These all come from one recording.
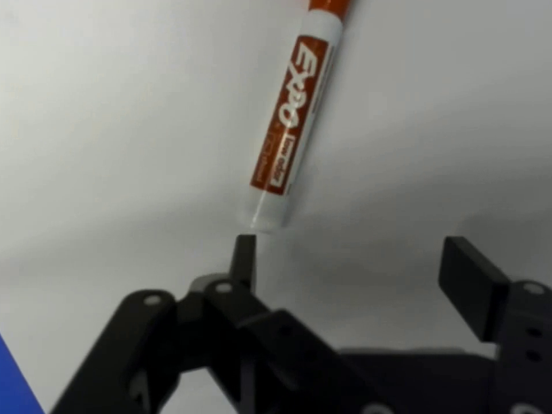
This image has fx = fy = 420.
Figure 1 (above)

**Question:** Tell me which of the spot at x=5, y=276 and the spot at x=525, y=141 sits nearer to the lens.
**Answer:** spot at x=5, y=276

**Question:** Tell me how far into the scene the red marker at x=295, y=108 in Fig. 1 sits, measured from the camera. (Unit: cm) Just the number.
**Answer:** 16.8

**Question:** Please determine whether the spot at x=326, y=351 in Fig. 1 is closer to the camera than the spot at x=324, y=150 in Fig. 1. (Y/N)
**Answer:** Y

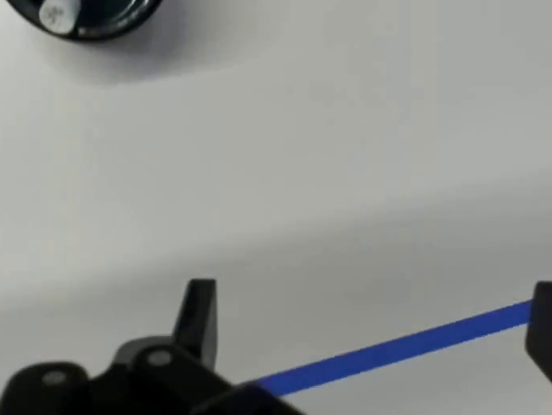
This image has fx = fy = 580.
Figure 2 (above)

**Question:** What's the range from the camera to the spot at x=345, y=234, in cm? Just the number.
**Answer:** 50.2

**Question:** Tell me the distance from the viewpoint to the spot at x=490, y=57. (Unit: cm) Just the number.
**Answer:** 50.2

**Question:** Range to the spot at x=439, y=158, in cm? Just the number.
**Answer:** 50.9

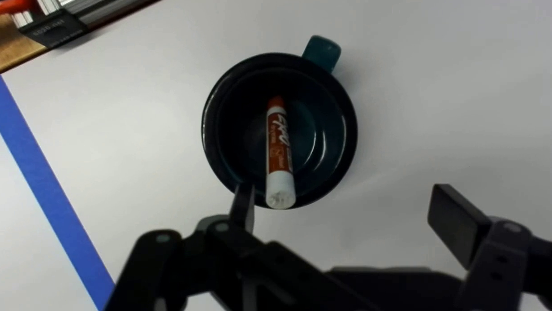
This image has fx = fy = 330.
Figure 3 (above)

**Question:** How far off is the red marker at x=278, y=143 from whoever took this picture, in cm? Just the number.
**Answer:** 20.9

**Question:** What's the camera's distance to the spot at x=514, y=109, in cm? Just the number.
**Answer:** 32.3

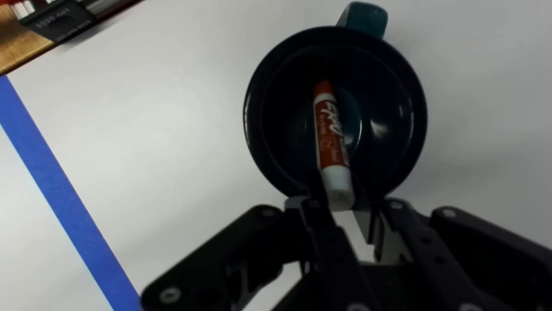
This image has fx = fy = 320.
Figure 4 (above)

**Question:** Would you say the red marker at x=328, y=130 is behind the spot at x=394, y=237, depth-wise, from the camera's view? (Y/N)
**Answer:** Y

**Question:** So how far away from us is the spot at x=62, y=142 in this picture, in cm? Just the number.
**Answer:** 25.6

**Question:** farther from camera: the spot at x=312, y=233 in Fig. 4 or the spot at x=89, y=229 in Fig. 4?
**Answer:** spot at x=89, y=229 in Fig. 4

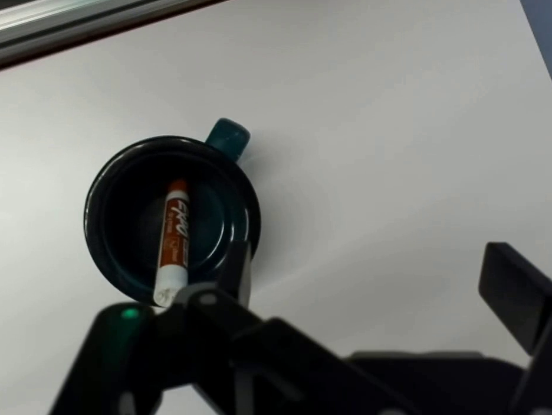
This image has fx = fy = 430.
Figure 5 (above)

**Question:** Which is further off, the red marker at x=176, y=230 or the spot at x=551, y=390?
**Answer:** red marker at x=176, y=230

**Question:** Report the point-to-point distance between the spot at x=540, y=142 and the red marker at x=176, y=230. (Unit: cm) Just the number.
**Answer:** 38.8

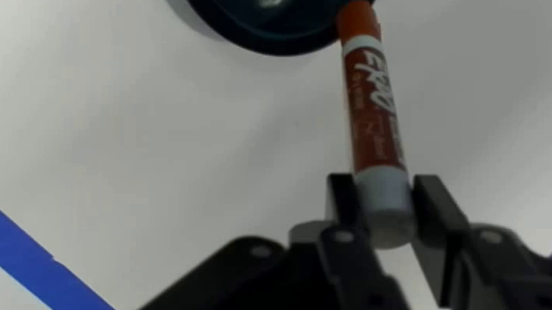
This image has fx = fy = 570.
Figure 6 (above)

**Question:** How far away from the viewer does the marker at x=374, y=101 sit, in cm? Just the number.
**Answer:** 18.1

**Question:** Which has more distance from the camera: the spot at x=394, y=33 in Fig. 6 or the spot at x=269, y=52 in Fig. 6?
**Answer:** spot at x=394, y=33 in Fig. 6

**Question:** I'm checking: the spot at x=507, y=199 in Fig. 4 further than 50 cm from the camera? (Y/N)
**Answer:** N

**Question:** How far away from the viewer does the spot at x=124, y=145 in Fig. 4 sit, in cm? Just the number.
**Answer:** 25.8

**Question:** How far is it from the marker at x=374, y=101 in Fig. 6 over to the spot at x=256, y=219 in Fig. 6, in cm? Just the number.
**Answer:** 20.6

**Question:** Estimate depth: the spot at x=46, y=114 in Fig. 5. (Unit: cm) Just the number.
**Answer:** 33.0

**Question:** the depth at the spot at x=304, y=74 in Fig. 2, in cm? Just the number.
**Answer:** 46.5

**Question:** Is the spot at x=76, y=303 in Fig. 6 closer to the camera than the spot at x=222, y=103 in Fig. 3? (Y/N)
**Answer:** N

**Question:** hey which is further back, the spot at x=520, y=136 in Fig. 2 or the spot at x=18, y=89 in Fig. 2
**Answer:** spot at x=520, y=136 in Fig. 2

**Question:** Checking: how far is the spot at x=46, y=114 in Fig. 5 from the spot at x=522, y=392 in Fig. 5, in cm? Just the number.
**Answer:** 35.0

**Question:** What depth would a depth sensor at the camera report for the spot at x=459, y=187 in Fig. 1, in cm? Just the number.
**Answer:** 20.6

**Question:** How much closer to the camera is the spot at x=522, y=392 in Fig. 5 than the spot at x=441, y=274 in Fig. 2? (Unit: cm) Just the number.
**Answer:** 46.1

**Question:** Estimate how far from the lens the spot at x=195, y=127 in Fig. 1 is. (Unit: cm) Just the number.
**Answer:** 18.0

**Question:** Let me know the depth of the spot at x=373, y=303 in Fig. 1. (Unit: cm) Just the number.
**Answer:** 21.0

